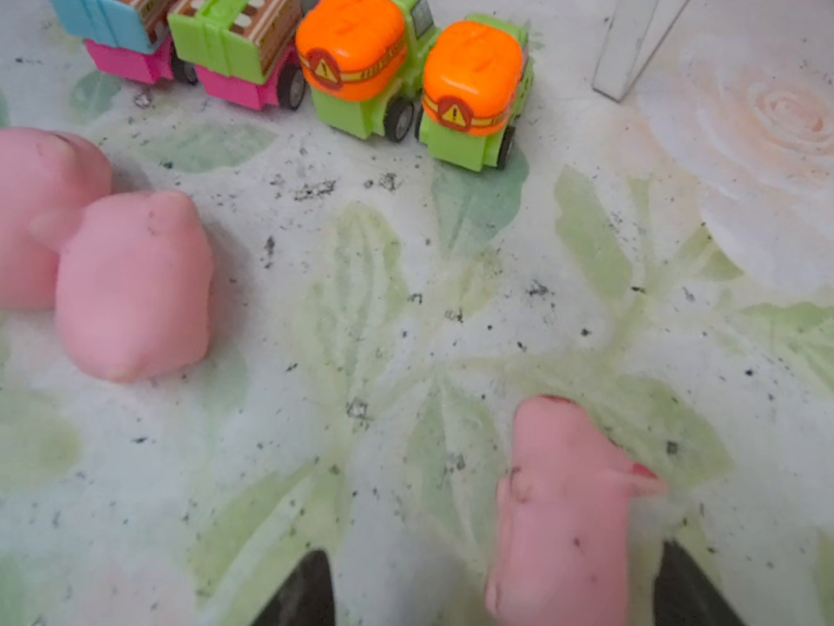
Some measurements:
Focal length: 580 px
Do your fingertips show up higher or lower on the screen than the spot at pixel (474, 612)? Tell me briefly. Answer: The fingertips are higher in the image.
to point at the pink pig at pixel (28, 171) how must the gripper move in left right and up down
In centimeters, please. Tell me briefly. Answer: Roughly 10.4cm to the left and 4.3cm up.
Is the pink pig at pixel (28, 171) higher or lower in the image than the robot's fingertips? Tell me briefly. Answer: The pink pig at pixel (28, 171) is higher in the image.
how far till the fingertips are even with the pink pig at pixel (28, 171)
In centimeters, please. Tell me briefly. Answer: Something like 6.5cm.
